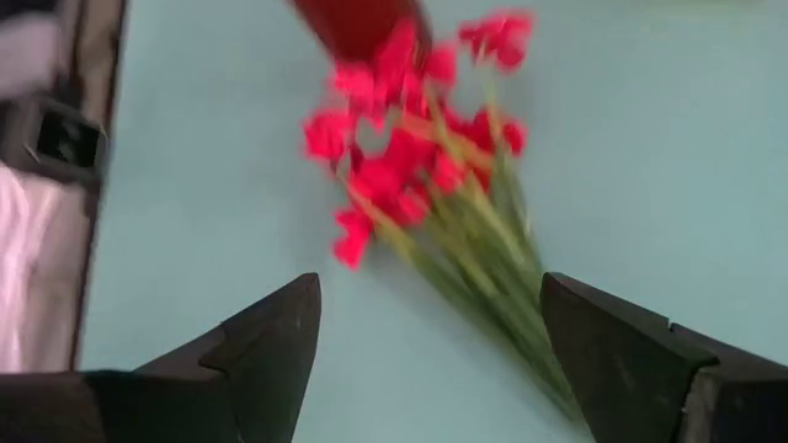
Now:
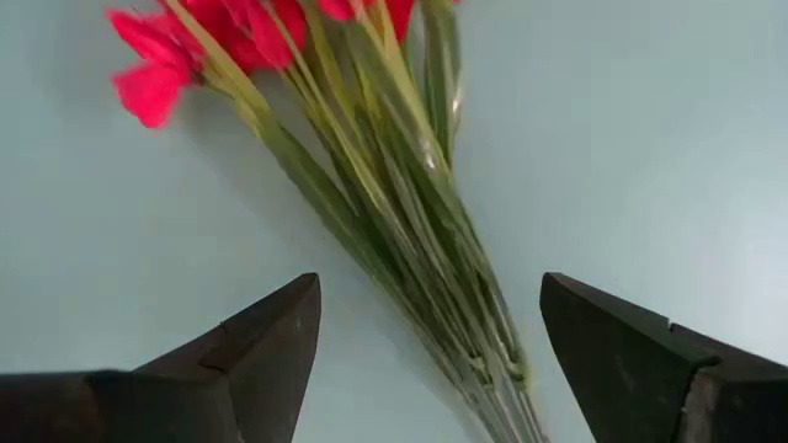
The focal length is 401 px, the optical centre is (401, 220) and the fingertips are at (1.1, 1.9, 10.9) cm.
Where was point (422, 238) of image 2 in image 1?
[527, 314]
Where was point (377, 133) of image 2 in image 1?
[480, 247]
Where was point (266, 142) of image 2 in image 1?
[415, 264]
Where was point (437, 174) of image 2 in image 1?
[525, 266]
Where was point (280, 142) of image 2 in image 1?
[424, 263]
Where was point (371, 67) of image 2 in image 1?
[474, 213]
